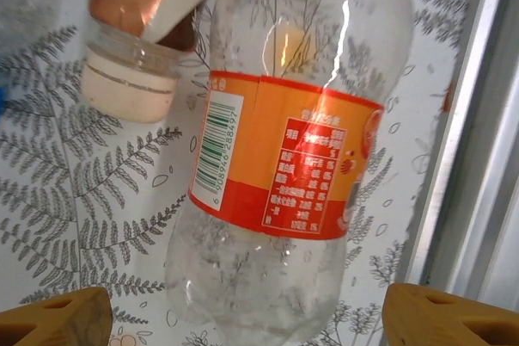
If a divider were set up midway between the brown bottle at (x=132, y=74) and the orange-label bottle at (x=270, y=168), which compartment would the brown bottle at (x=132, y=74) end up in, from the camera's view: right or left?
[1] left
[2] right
[1] left
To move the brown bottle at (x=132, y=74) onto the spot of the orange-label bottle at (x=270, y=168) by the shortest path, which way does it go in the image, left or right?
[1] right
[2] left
[1] right
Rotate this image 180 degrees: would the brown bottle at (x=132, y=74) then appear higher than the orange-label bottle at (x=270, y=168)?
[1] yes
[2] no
[2] no
